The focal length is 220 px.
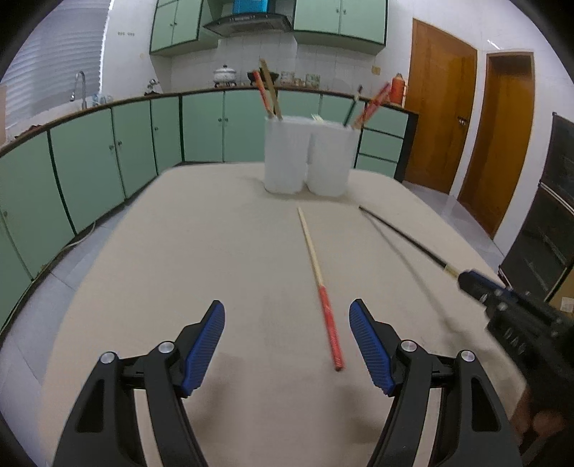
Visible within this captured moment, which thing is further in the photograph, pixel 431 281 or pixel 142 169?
pixel 142 169

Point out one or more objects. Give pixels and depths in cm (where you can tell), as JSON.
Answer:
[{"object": "beige table", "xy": [179, 251], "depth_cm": 22.1}, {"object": "dark appliance", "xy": [545, 234]}, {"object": "red-and-wood chopstick", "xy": [319, 280], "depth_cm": 20.3}]

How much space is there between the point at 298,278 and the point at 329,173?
21.0cm

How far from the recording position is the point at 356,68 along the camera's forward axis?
1.597 meters

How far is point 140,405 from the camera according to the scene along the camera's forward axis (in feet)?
0.304

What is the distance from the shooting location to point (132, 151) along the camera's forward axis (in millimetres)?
1208

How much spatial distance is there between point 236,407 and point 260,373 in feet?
0.099

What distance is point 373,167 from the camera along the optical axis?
1.729 metres

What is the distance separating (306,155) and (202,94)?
1886mm

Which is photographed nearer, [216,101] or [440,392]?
[440,392]

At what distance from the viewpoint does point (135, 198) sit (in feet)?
4.466

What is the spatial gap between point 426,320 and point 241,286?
0.593 ft

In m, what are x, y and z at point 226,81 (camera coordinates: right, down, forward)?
(-0.573, -1.552, 1.624)

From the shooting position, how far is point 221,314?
10.9cm

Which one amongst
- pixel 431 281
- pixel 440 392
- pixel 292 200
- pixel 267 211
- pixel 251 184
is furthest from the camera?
pixel 251 184

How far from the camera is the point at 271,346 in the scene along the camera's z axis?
0.489ft

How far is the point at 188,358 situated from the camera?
0.222 ft

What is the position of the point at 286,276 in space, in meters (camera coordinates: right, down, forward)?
(0.000, 0.030, 0.209)
